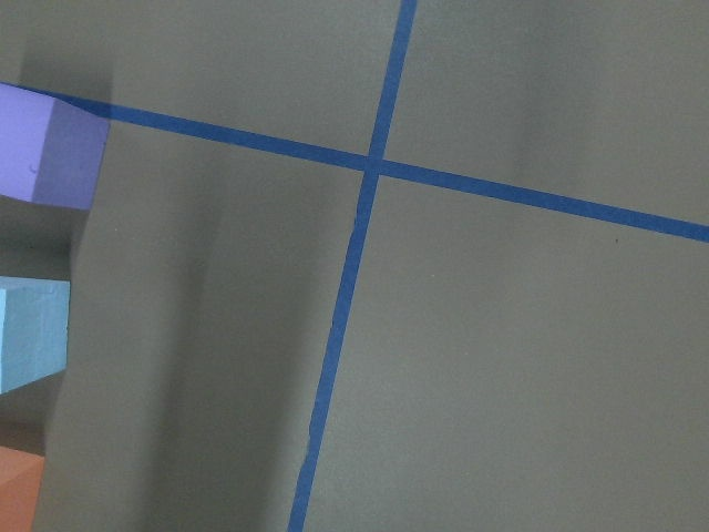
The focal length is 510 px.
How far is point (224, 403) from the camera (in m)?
0.346
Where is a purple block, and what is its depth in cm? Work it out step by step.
Position in the image: (52, 141)
Endpoints: (32, 202), (56, 98)
Apparent size = sqrt((56 - 32)**2 + (202 - 98)**2) = 107 px
True size ~ 6.0 cm
Depth = focal length * true size / apparent size = 510 * 6.0 / 107 = 28.6 cm
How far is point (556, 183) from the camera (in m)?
0.335
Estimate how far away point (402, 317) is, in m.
0.341
